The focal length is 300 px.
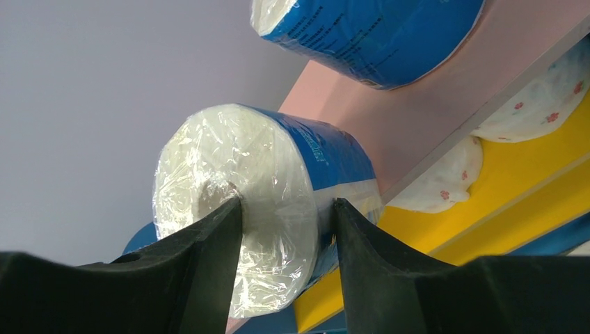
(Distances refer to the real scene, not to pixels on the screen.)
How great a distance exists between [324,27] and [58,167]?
0.453 meters

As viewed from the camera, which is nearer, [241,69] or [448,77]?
[448,77]

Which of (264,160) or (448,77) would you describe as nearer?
(264,160)

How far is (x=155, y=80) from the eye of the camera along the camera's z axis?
38.3cm

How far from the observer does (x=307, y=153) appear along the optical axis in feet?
0.433

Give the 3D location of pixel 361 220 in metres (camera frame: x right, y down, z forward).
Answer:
(0.022, 0.020, 0.109)

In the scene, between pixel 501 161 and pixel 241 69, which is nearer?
pixel 501 161

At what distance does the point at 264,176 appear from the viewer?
0.133m

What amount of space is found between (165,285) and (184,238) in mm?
28

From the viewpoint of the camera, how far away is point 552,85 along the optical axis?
0.206 meters

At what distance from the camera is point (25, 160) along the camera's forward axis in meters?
0.406

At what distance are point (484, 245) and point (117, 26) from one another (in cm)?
51.9

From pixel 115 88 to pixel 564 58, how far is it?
1.463ft

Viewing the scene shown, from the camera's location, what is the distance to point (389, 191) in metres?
0.208

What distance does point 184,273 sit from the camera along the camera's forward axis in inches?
2.96

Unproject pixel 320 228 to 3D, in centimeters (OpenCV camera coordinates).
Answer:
(0.8, 2.7, 12.9)

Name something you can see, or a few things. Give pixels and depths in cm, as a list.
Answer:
- blue-wrapped paper towel roll (278,181): 13.0 cm
- pink top board (431,118): 18.7 cm

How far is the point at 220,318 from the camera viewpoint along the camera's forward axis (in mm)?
108
